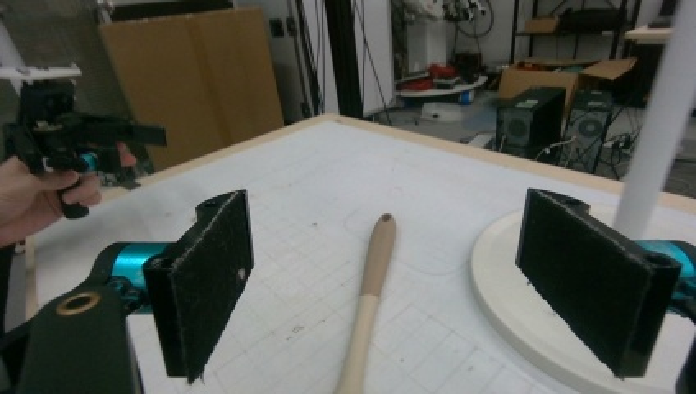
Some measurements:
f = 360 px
From the lens, the spatula handle near x=375, y=278 is about 30 centimetres away.
The spatula handle near x=375, y=278 lies at a distance from the surface at x=425, y=238 of about 8 centimetres.
Measured from the camera, the farther of the surface at x=425, y=238 and the surface at x=176, y=179 is the surface at x=176, y=179.
Between the surface at x=38, y=202 and the surface at x=176, y=179, the distance is 21 centimetres.
Taking depth into account, the surface at x=668, y=107 and the surface at x=639, y=191 are 5 centimetres apart.
As for the surface at x=639, y=191 and the surface at x=631, y=266, the farther away is the surface at x=639, y=191.
The camera is separated from the surface at x=38, y=202 by 37 centimetres.
